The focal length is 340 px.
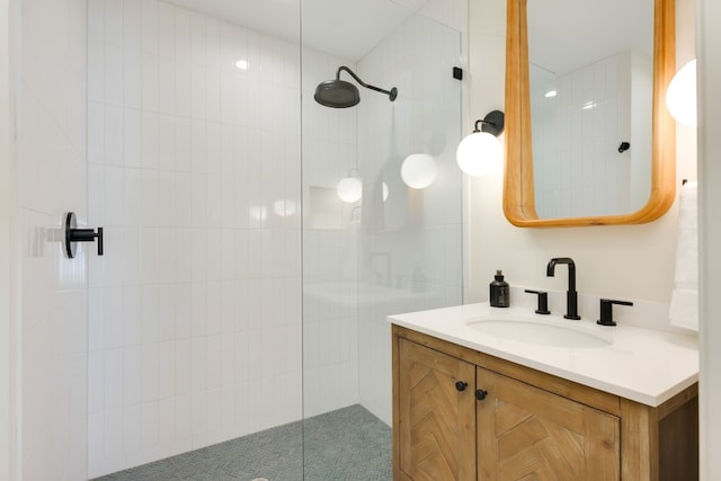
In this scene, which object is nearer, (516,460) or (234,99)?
(516,460)

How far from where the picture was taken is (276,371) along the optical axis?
2.19 m

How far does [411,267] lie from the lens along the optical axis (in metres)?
1.67

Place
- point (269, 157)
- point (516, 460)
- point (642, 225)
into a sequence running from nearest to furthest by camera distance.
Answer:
point (516, 460)
point (642, 225)
point (269, 157)

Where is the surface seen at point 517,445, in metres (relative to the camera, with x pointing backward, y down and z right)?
(-0.88, 0.53, 0.41)

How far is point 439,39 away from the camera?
5.71 ft

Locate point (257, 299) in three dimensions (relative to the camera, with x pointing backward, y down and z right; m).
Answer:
(-2.13, 0.37, -0.65)

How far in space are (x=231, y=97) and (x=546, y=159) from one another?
1771 millimetres

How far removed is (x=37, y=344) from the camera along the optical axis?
781mm

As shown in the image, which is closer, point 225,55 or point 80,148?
point 80,148

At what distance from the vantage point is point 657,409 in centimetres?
66

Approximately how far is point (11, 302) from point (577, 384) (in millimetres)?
1082

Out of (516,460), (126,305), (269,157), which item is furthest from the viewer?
(269,157)

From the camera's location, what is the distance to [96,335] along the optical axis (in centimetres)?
172

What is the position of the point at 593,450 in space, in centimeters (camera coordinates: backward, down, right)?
(-74, 46, 51)

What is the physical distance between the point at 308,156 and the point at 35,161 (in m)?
0.87

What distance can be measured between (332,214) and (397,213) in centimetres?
33

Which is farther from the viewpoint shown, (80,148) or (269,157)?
(269,157)

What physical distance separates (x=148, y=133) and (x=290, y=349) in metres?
1.52

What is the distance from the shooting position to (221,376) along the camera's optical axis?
2.02 meters

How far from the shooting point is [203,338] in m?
1.98

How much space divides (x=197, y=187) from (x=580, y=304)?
1.98 metres

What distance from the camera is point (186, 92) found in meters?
1.94
